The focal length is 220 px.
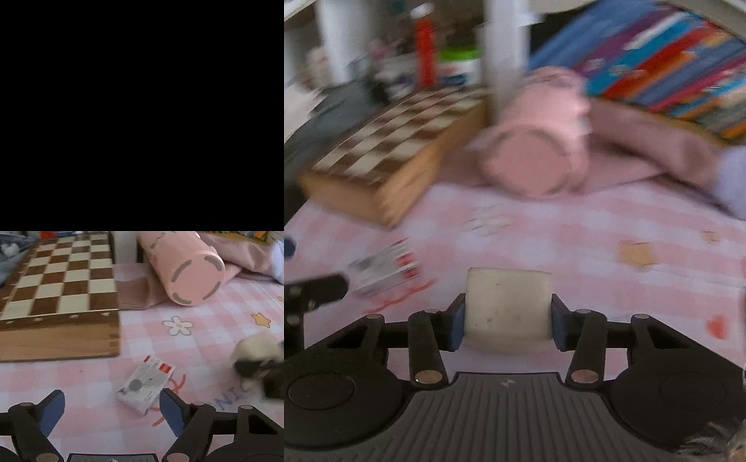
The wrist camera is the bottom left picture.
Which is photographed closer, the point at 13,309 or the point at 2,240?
the point at 13,309

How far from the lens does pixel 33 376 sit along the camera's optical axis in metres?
0.210

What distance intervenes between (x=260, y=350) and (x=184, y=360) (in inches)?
3.30

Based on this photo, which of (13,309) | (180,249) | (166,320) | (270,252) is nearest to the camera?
(13,309)

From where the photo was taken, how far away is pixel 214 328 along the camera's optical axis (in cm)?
28.3

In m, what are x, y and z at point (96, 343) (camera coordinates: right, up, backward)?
(-0.045, 0.003, -0.218)

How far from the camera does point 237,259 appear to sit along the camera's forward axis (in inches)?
14.18

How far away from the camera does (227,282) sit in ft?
1.220

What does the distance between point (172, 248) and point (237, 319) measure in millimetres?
136

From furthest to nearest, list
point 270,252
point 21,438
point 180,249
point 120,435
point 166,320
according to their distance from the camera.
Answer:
point 270,252
point 166,320
point 180,249
point 120,435
point 21,438

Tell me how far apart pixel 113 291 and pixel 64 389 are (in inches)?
4.59

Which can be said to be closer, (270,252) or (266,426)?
(266,426)

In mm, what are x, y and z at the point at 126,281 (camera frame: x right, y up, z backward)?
(-22, 99, -332)

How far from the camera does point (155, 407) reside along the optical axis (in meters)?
0.200

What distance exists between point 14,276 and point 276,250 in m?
0.486

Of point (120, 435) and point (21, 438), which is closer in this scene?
point (21, 438)

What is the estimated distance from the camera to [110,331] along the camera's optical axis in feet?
0.695

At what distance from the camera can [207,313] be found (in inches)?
11.96

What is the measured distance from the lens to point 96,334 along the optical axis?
21.1cm

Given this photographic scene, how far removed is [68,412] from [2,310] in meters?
0.131

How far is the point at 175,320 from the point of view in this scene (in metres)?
0.287

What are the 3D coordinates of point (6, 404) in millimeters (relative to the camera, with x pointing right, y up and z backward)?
(-130, -58, -184)

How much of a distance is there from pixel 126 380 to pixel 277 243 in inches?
17.39
